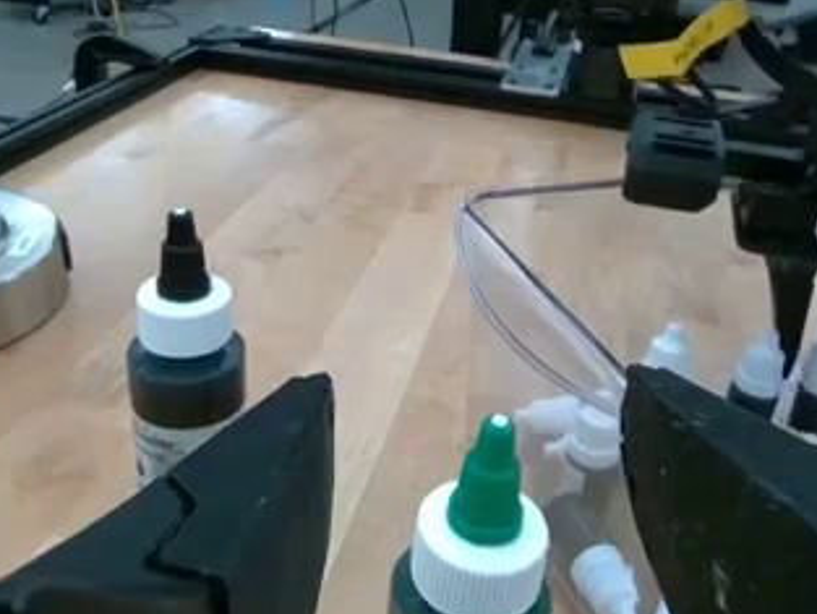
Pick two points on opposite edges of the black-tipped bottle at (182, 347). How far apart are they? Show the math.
Actual size ≈ 3.2 cm
Edge pixels: (131, 347), (244, 347)
Size in the image = 244 - 131 = 113 px
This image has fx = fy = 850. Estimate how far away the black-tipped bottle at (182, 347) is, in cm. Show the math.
Depth = focal length · actual size / size in the image = 850 · 3.2 / 113 = 24.1 cm
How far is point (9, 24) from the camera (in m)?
3.415
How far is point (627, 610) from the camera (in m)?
0.262
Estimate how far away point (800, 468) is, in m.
0.074
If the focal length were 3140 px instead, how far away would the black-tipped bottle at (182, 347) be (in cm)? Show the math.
Depth = focal length · actual size / size in the image = 3140 · 3.2 / 113 = 88.9 cm
